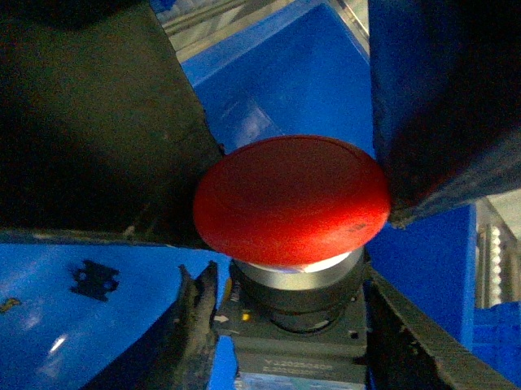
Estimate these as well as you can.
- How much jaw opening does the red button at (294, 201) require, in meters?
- About 0.041 m
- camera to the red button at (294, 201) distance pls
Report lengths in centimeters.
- About 6.3 cm
